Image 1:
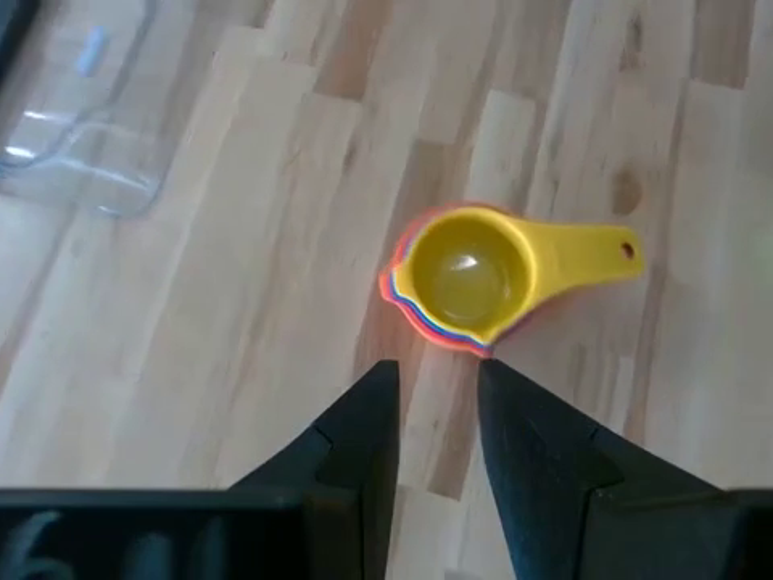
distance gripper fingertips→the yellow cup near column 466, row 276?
0.205 m

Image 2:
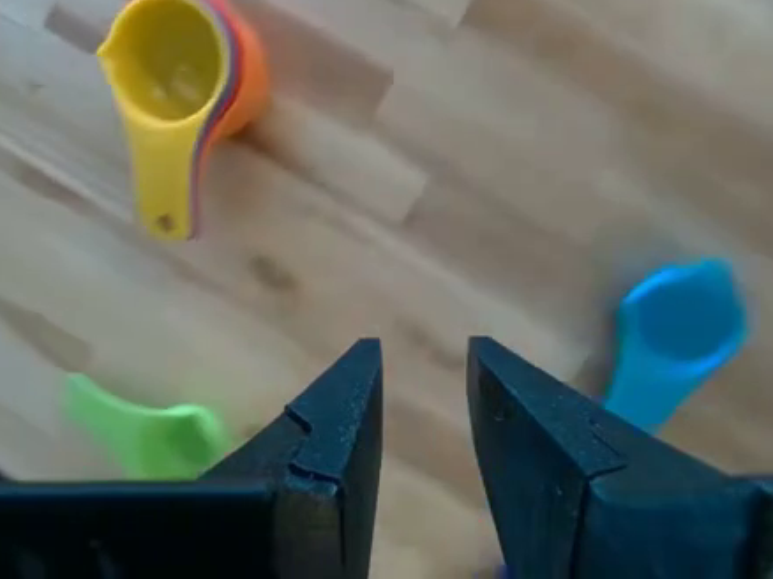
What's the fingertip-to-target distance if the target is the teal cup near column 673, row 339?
0.269 m

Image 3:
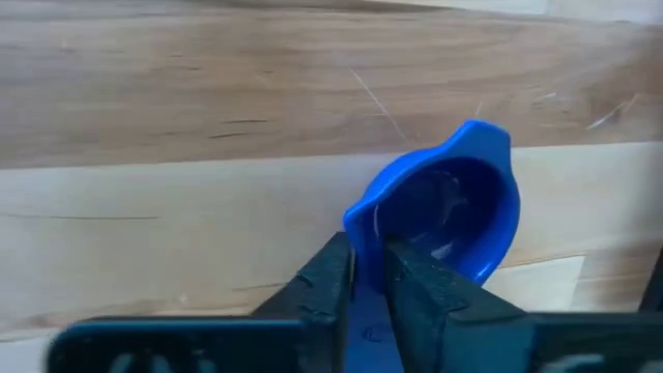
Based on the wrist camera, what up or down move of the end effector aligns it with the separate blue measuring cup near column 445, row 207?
up 0.007 m

